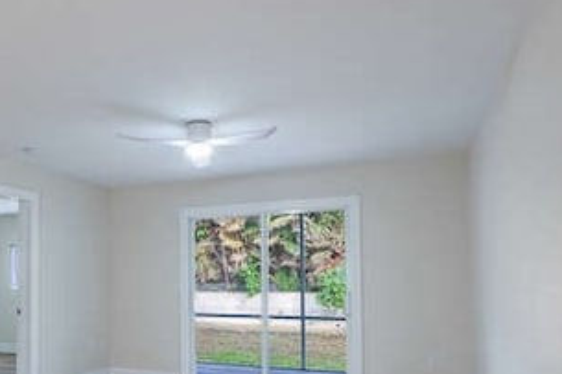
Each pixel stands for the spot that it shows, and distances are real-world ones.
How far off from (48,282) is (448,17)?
13.6 ft

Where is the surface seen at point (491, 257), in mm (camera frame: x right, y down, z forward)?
(1370, 514, 3923)

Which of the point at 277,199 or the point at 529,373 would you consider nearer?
the point at 529,373

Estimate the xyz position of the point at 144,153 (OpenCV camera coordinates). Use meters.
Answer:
(-1.24, -0.30, 4.56)

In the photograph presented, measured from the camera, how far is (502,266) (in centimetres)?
349

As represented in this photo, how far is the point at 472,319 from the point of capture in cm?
497

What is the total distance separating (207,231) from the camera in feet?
19.6

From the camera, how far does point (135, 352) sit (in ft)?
18.8

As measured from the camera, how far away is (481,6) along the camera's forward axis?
8.60 feet

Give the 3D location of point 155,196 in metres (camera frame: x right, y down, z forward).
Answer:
(-1.51, 0.11, 6.01)

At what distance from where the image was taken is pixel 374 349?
5.20 meters

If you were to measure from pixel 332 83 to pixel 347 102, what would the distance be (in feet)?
1.21

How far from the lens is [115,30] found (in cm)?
243

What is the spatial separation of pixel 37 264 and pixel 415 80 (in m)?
3.66

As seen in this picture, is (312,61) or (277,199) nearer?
(312,61)

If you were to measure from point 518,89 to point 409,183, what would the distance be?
7.91 feet

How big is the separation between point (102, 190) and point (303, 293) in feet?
8.73

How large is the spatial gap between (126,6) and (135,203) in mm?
4070

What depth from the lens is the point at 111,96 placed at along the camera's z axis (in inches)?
126

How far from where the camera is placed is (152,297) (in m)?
5.81

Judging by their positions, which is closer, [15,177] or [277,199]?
[15,177]

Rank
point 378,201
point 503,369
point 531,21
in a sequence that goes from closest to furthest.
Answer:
point 531,21 → point 503,369 → point 378,201

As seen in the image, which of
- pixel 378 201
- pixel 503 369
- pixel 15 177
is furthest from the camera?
pixel 378 201
